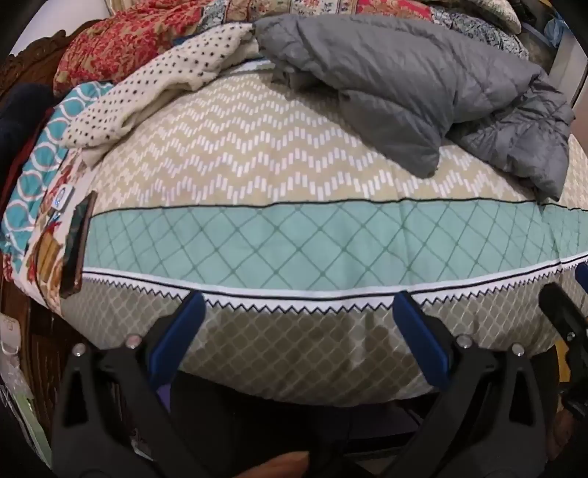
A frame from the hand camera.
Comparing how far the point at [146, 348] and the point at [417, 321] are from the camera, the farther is the point at [417, 321].
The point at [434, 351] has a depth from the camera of 64 mm.
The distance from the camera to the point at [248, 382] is 130 mm.
